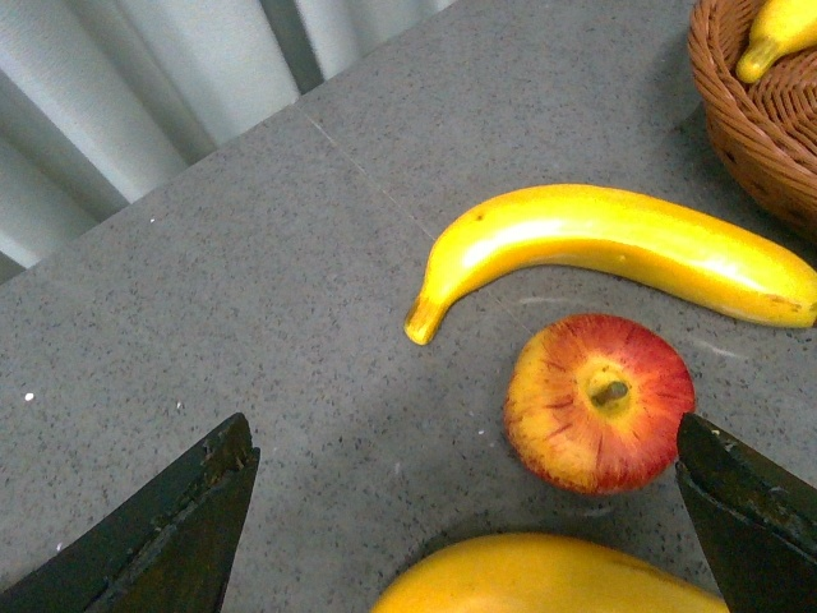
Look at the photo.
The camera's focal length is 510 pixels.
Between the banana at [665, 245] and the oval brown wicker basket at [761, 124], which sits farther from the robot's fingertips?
the oval brown wicker basket

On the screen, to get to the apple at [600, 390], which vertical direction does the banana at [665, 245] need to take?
down

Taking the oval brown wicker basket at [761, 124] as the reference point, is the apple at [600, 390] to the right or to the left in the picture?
left

